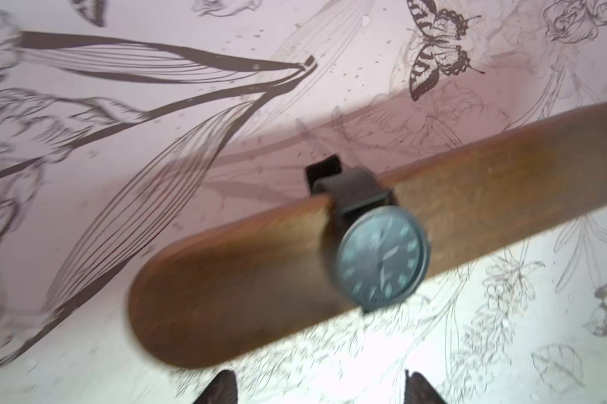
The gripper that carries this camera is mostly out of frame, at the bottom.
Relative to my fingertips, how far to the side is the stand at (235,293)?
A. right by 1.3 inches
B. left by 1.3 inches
B.
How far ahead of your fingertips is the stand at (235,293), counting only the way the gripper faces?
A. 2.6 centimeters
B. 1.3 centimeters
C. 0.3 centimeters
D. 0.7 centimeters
A.
